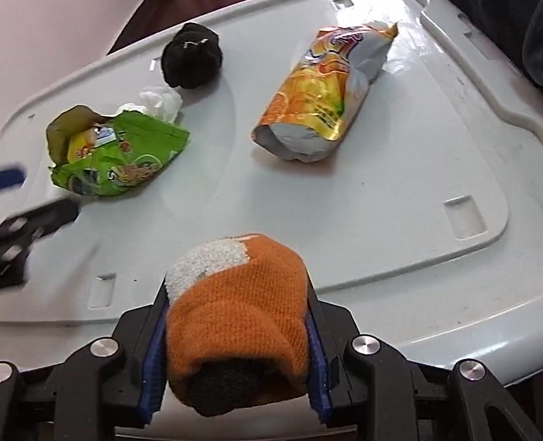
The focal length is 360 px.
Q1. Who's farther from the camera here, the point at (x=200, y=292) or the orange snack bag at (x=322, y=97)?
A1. The orange snack bag at (x=322, y=97)

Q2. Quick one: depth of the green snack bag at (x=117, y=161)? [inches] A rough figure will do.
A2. Around 10 inches

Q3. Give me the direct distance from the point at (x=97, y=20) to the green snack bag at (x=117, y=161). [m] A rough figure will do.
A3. Around 1.23 metres

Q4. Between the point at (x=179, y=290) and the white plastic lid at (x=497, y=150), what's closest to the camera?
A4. The point at (x=179, y=290)

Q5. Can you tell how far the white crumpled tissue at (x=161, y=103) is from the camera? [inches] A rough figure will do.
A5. Around 11 inches

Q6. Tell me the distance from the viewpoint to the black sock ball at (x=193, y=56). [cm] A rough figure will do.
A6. Around 29 centimetres

